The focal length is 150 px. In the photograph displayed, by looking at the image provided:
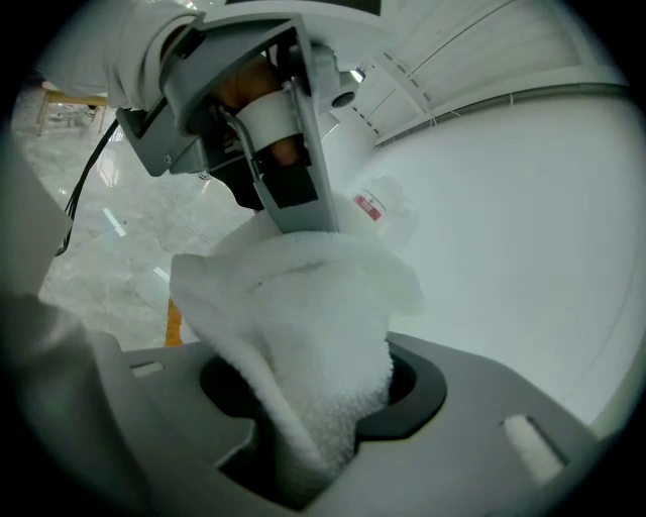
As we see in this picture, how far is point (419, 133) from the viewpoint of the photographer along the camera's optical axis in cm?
163.1

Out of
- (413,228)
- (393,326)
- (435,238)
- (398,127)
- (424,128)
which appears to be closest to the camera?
(393,326)

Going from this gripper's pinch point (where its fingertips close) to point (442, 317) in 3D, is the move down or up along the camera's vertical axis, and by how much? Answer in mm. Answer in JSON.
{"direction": "down", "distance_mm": 138}

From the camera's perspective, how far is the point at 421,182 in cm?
89.3

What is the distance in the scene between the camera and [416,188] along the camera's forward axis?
35.27 inches

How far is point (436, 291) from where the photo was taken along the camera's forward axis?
41.7 cm

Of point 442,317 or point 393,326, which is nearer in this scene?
point 442,317

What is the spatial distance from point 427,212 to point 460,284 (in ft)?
1.472

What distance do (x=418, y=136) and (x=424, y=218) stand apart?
1.835 meters

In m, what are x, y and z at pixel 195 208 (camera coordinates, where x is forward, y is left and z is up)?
(1.286, 1.340, 0.448)

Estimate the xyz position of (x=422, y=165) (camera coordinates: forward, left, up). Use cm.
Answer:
(103.1, -82.4, 71.6)

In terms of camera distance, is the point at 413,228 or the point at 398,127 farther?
the point at 398,127

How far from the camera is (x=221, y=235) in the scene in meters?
1.361

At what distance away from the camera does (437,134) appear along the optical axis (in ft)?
3.801

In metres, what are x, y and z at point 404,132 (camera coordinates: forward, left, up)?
(2.100, -1.439, 2.104)

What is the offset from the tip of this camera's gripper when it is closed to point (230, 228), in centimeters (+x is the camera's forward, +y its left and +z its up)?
(142.3, 102.1, 30.4)

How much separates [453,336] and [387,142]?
374.3cm

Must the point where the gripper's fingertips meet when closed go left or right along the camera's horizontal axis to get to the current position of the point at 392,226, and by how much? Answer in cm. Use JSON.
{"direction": "right", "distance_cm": 41.4}

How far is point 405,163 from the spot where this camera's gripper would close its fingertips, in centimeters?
179.2

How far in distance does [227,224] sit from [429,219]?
1.819 meters

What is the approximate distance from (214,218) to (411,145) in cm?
251.1

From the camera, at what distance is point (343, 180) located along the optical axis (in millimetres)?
3454

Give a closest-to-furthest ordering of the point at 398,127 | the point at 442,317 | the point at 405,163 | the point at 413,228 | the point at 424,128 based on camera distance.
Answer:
the point at 442,317 < the point at 413,228 < the point at 405,163 < the point at 424,128 < the point at 398,127

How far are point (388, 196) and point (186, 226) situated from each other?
5.357ft

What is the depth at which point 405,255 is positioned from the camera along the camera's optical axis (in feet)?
2.063

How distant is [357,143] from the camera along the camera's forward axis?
315.0 centimetres

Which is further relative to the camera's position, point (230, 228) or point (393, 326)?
point (230, 228)
